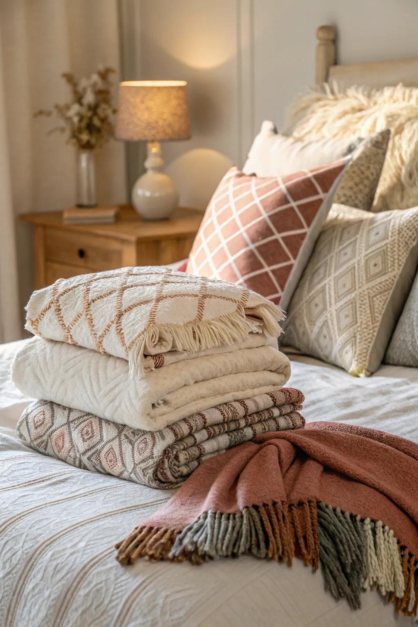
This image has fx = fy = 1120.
> How far off is the throw pillow at pixel column 264, row 228 from whoever took this picture (m)? Reply in plain English.
Maybe 2.68 metres.
> Which of the table lamp at pixel column 153, row 128 and the striped folded blanket at pixel column 159, row 445 is at the greater distance from the camera? Reply in plain English.
the table lamp
> How far apart are the striped folded blanket at pixel column 159, row 445 and the table lamp at pixel column 153, row 128 in real space, point to point (m)? Reply in plain English.
1.99 metres or so.
> Let me know the depth of point column 28, row 421. Give it in m. Reply in plain English.
Somewhere near 2.12 metres.
